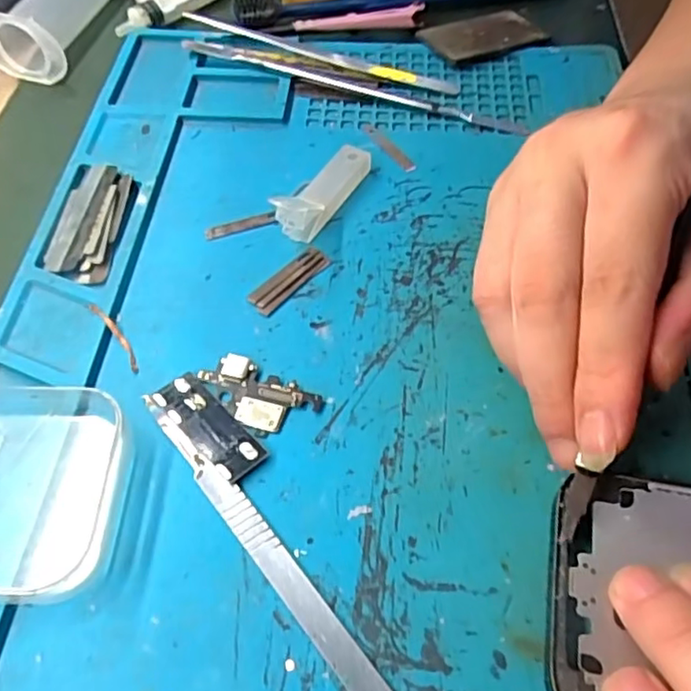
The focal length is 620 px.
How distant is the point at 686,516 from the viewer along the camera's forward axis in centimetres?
17.6

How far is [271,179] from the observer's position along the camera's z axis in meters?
0.275

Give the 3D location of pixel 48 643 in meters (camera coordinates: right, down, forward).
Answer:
(-0.080, 0.081, 0.162)

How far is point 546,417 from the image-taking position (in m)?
0.181

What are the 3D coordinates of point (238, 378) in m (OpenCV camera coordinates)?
(-0.036, 0.012, 0.211)

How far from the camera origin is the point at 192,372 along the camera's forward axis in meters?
0.213

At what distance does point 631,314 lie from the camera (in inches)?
6.55

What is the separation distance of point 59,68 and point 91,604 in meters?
0.260

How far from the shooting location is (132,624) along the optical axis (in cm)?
16.6

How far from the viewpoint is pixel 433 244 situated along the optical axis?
250mm

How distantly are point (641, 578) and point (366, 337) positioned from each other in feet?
0.380

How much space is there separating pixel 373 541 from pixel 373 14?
27.8 cm

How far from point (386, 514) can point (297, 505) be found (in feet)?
0.089

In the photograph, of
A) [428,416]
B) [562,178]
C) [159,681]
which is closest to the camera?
[159,681]

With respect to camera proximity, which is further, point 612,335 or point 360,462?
point 360,462

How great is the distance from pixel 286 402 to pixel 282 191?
106 millimetres

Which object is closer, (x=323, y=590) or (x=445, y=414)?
(x=323, y=590)

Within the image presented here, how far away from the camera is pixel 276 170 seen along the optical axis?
10.95 inches

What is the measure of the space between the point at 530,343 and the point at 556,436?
1.13 inches

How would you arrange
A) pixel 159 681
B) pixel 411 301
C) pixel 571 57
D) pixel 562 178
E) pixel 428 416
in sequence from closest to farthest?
pixel 159 681 < pixel 562 178 < pixel 428 416 < pixel 411 301 < pixel 571 57

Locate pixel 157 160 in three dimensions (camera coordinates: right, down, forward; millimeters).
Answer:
(-80, -78, 275)

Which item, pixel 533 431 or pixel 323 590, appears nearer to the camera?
pixel 323 590

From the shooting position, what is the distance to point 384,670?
0.521 ft
